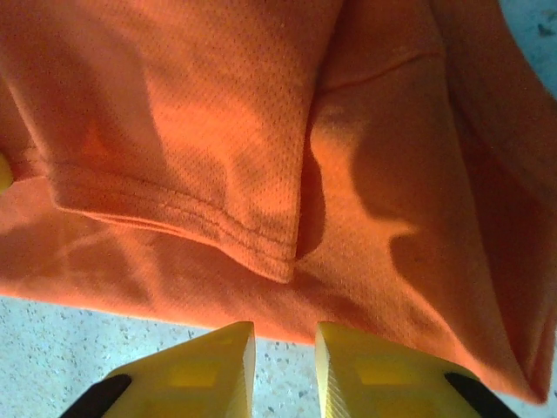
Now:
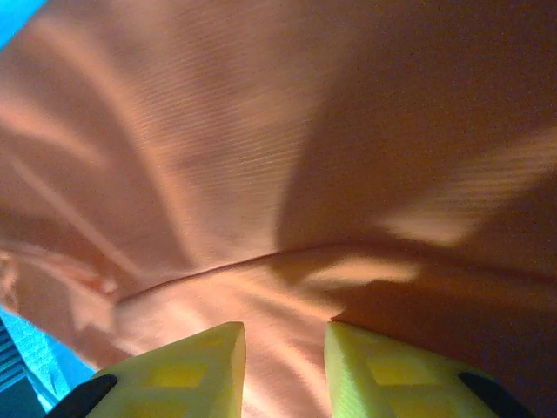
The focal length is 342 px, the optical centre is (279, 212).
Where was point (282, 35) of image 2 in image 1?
out of view
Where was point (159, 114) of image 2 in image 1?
out of view
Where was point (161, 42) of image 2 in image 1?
out of view
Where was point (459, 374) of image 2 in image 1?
on the gripper
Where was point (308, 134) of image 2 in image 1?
out of view
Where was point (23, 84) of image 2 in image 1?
out of view
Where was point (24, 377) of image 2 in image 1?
out of view
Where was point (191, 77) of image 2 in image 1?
out of view
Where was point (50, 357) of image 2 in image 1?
out of view
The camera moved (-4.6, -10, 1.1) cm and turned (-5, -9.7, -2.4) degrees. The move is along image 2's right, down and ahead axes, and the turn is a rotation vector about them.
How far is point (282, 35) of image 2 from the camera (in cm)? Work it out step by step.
Same point in image 1: out of view, so can't triangulate
Estimated depth ~ 7.9 cm
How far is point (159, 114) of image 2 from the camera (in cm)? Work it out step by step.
Same point in image 1: out of view, so can't triangulate
Estimated depth ~ 11.7 cm
